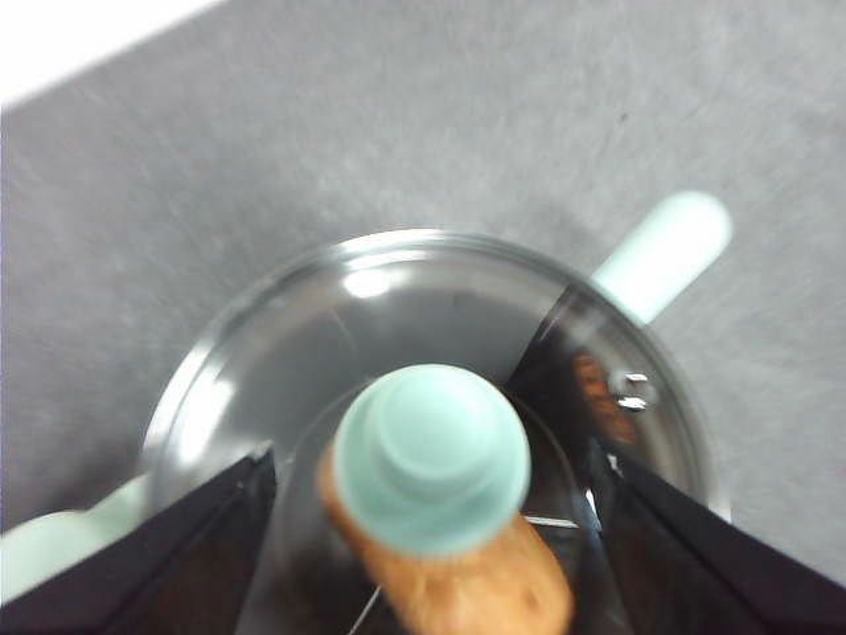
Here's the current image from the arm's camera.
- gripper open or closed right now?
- Open, fingers apart
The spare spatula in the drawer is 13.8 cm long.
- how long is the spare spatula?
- 13.8 cm
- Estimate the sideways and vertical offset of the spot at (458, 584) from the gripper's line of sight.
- 1 cm to the right / 5 cm down
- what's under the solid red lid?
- Lid is clear, not red; an orange-brown item is under it
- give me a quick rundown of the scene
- A round pot with a see-through lid sits on a grey surface, with pale mint handles and a matching knob on the lid. An orange-brown item is visible through the lid. Two dark gripper fingers come in from the bottom left and right, and there's a white area in the top left corner.
